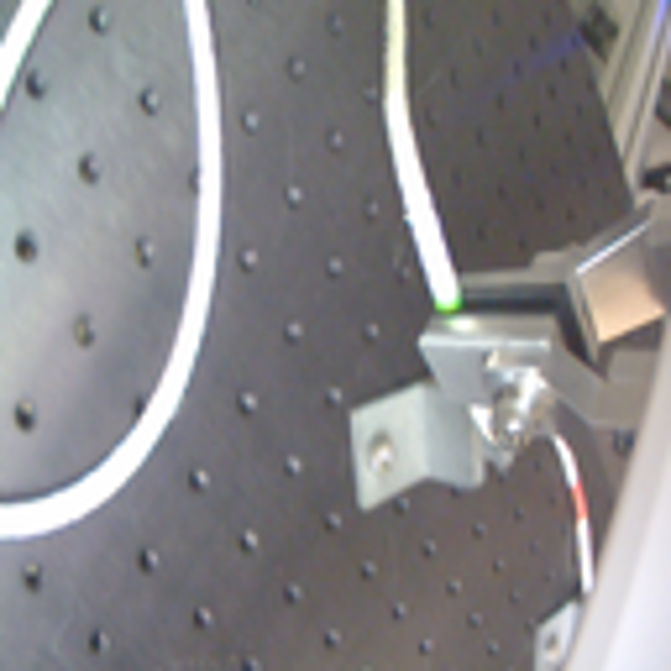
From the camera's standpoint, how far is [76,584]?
0.144 m

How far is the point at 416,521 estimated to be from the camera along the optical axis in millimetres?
225

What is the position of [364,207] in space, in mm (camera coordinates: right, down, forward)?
(12, -38, 208)

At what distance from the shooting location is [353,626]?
0.676 feet

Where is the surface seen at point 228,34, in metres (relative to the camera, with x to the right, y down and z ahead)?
(-0.034, -0.075, 0.171)

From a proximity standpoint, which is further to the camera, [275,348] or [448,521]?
[448,521]

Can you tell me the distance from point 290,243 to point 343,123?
42 millimetres

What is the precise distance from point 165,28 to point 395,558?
170 millimetres

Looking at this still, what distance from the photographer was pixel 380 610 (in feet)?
0.702

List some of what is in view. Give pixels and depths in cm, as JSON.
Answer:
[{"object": "clip", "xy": [416, 448], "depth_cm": 22.0}]

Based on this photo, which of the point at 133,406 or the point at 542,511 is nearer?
the point at 133,406

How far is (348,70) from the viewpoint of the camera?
201mm

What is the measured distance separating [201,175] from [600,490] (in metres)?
0.291

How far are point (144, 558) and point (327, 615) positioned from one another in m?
0.072

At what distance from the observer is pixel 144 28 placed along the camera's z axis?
15.4 cm

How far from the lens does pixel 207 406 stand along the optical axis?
169mm

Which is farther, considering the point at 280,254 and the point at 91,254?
the point at 280,254

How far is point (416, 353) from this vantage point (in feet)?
0.733
